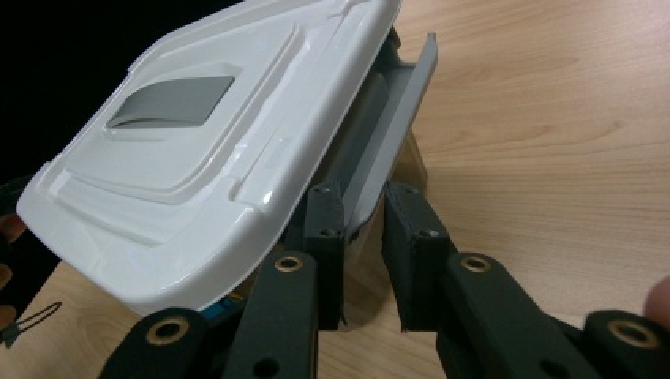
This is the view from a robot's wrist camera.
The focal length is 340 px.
**Identify the one closer to the camera: the spot at (643, 40) or the spot at (602, 273).
A) the spot at (643, 40)
B) the spot at (602, 273)**
B

**What's the camera depth reading for the spot at (421, 139)?
A) 43.1 cm
B) 15.3 cm
C) 25.7 cm**
C

**How far back from the lens is the spot at (639, 149)?
A) 11.1 cm
B) 17.7 cm
C) 6.9 cm**
B

